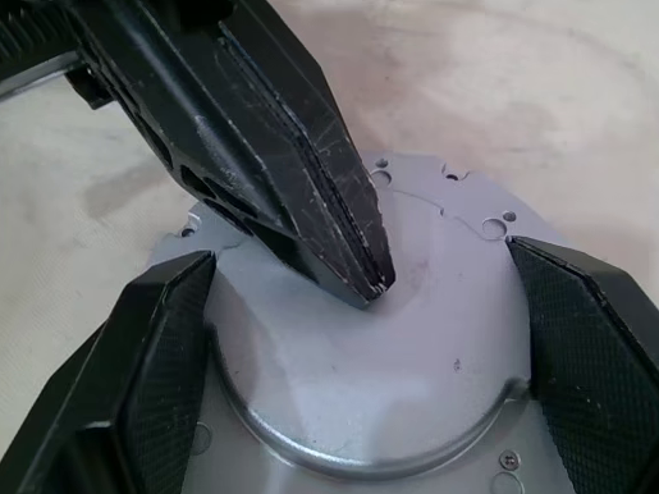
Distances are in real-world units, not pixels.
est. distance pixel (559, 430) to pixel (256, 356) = 5 centimetres
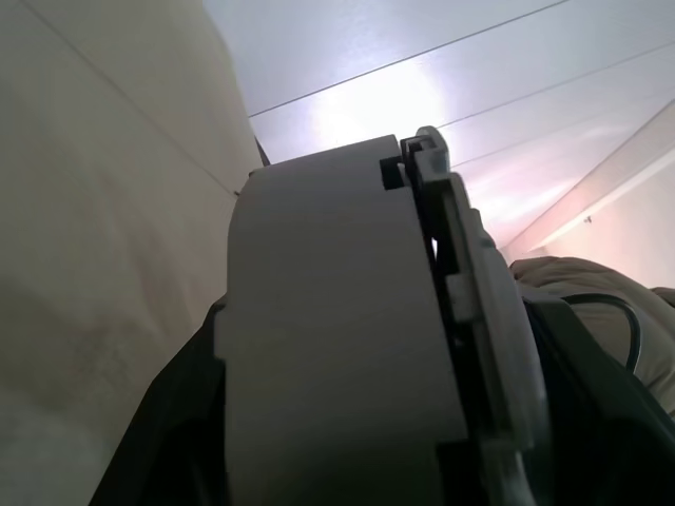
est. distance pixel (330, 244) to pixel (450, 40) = 98 centimetres
